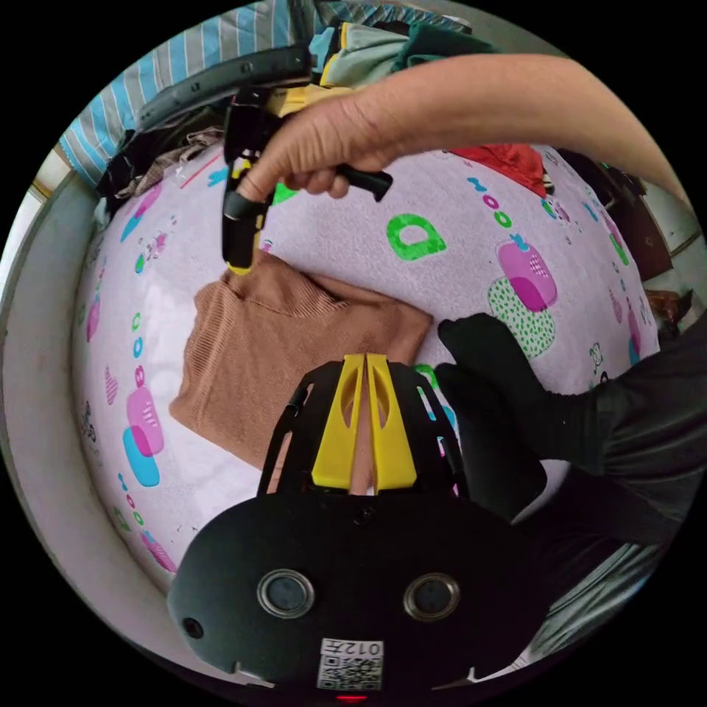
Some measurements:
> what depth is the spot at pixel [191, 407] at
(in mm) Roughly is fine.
205mm
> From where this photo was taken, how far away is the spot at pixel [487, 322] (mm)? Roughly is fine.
225mm
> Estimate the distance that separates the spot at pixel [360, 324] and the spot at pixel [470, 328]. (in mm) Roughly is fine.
131mm
